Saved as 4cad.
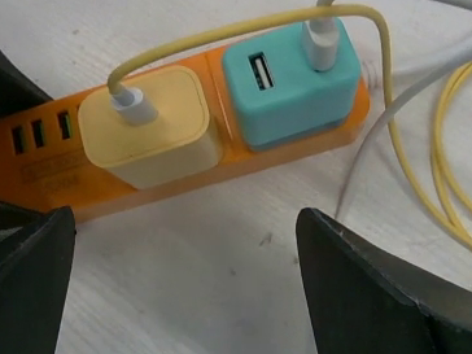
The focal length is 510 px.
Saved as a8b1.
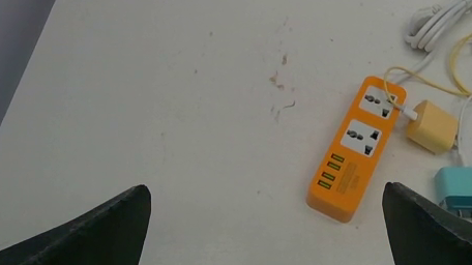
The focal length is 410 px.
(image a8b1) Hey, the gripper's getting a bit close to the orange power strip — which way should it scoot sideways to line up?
right
